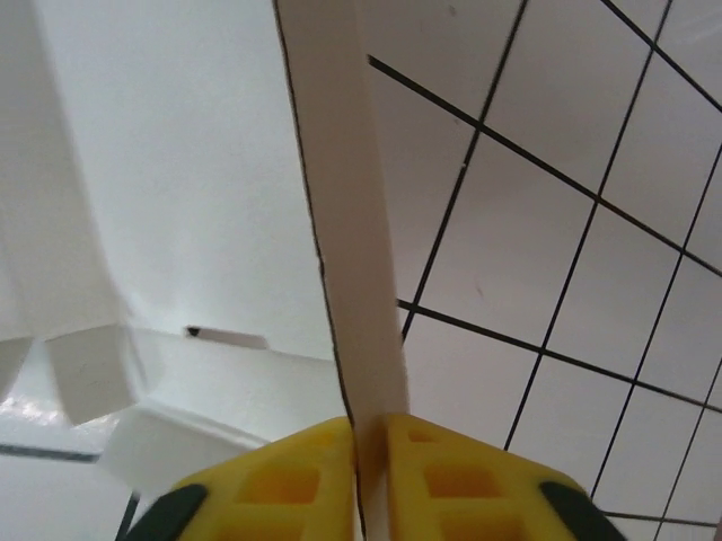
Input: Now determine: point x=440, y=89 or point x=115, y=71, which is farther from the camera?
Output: Point x=440, y=89.
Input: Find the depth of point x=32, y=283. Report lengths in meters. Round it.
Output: 0.16 meters.
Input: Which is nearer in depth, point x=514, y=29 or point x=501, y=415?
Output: Point x=514, y=29.
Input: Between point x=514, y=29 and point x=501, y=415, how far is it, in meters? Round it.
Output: 0.22 meters.
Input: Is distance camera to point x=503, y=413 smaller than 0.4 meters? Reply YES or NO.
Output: YES.
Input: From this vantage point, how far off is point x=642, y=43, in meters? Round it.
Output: 0.27 meters.
